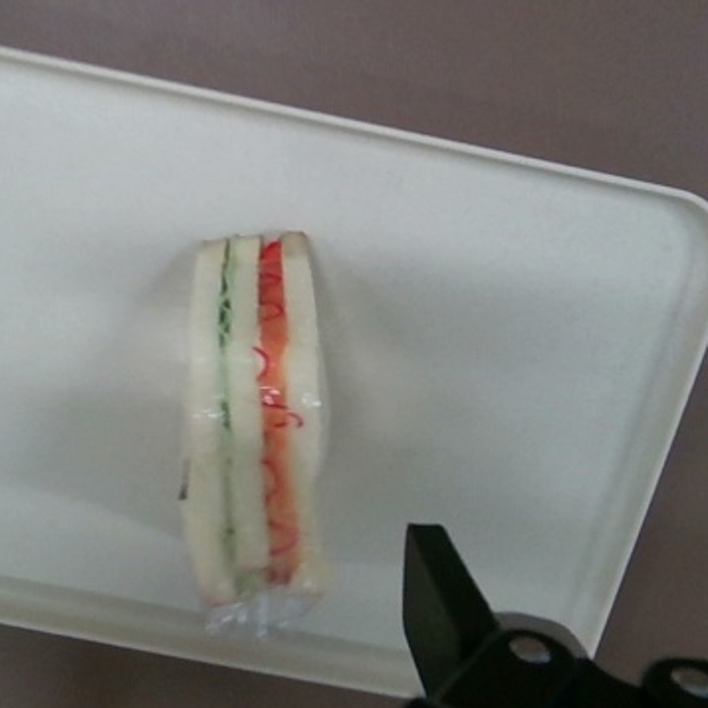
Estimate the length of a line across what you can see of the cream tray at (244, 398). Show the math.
True span ≈ 26.9 cm
Opposite edges: (190, 657), (304, 112)
Apparent span = √((304 − 190)² + (657 − 112)²) = 557 px
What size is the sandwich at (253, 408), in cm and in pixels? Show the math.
True span ≈ 15.3 cm
Opposite edges: (248, 623), (258, 236)
Apparent span = √((258 − 248)² + (623 − 236)²) = 387 px
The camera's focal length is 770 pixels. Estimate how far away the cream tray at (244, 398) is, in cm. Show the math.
Distance from the camera = focal length × true span ÷ apparent span = 770 × 26.9 ÷ 557 = 37.2 cm
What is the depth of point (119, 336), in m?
0.345
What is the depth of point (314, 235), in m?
0.333
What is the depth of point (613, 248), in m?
0.332
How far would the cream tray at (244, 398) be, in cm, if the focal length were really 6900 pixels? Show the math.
Distance from the camera = focal length × true span ÷ apparent span = 6900 × 26.9 ÷ 557 = 333.2 cm
